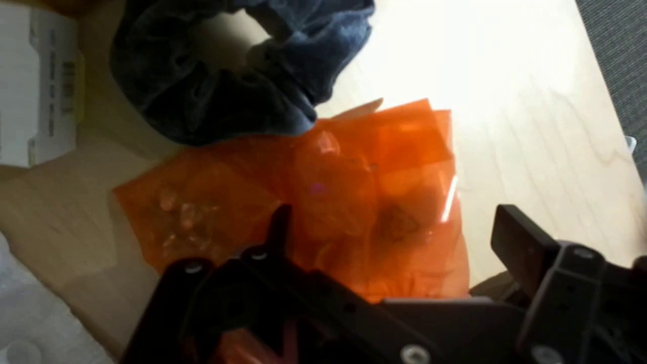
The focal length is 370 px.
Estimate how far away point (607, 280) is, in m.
0.106
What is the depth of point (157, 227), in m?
0.169
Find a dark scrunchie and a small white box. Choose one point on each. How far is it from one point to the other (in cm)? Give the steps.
Dark scrunchie: at (333, 50), depth ≈ 13.9 cm
Small white box: at (41, 86), depth ≈ 11.9 cm
Gap in the image plane ≈ 9.6 cm
Depth gap = 13.9 - 11.9 = 2.0 cm
Distance = √(gap in the image plane² + depth gap²) = √(9.6² + 2.0²) = 9.8 cm
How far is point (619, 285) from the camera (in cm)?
11.1
